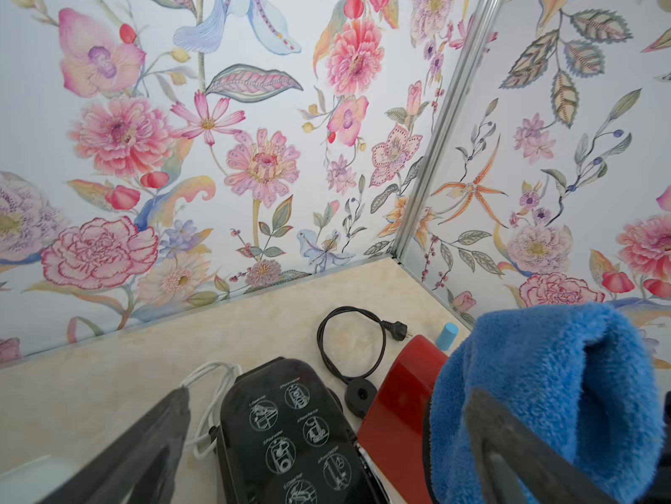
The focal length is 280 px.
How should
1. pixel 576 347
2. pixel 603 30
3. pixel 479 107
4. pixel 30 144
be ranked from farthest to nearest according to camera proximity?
pixel 479 107 → pixel 603 30 → pixel 30 144 → pixel 576 347

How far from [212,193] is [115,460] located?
495mm

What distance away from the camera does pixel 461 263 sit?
795 mm

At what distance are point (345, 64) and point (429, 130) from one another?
1.068 ft

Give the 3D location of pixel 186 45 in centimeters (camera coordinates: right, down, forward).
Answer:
(-20.5, -26.5, 37.6)

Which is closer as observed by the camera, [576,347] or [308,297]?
[576,347]

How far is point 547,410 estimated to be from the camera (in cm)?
9.8

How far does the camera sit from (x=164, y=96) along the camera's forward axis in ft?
1.285

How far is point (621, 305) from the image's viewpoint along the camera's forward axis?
0.543 metres

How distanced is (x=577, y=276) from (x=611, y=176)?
18.8cm

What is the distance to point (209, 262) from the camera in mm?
577

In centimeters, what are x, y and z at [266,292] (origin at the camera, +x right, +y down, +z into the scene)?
(-17.1, 9.2, 68.9)

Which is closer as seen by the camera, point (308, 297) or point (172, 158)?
point (172, 158)

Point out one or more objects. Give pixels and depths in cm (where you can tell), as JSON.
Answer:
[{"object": "coiled black cord", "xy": [394, 329]}, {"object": "red coffee machine", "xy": [401, 393], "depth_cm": 38.4}]

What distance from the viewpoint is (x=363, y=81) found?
0.561 metres

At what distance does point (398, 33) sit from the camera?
1.795 ft

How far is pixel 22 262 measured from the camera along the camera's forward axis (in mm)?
400

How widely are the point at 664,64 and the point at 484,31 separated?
1.047 feet
